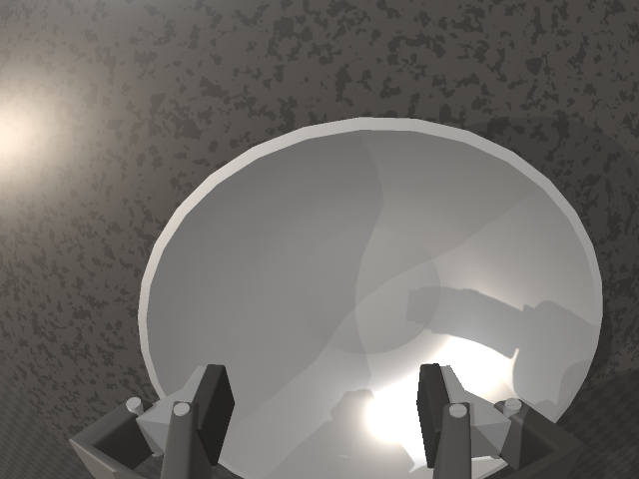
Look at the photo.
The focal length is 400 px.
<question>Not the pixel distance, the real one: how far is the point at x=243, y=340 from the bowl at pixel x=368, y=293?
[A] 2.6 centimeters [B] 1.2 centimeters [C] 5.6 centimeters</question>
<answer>C</answer>
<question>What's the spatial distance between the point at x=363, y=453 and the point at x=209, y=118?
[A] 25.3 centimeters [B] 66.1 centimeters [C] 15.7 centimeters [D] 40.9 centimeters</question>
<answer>C</answer>
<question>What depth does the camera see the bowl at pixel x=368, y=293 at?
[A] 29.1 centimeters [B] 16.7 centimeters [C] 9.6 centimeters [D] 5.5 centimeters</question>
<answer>B</answer>
